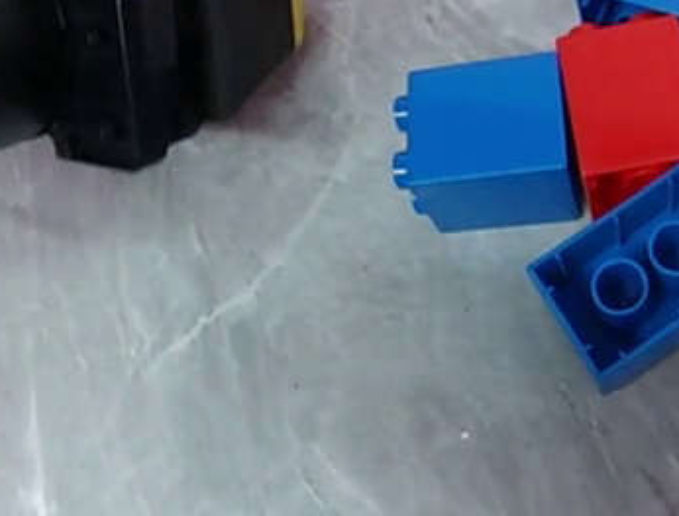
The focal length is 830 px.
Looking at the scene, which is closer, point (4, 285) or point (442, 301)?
point (442, 301)

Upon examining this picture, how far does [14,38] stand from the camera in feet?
0.579

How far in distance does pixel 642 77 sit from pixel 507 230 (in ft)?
0.182

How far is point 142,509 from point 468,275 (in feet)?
0.371

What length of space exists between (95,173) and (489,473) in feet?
0.545

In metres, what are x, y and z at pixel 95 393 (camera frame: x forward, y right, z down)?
(0.246, -0.075, 0.042)

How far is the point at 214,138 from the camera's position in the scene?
260 mm

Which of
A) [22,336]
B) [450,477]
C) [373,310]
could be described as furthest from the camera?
[22,336]

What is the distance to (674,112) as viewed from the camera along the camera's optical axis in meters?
0.175

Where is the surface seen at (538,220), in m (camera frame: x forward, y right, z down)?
(0.208, 0.051, -0.009)

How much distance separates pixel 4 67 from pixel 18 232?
117 mm

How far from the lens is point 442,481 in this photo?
0.199 meters

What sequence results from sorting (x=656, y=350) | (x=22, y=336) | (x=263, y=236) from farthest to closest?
(x=22, y=336), (x=263, y=236), (x=656, y=350)

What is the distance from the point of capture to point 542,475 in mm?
190

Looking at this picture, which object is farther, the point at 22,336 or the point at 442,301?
the point at 22,336

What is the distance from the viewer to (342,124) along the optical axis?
0.245 meters

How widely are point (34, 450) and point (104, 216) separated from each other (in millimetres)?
80

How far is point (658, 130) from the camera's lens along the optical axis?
17.5cm

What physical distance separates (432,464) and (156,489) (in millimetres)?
81

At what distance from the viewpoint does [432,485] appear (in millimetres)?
200

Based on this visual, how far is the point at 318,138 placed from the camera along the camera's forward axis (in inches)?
9.69

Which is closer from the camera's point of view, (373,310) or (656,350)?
(656,350)

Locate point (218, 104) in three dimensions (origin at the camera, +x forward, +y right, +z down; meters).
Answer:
(0.214, -0.032, -0.040)
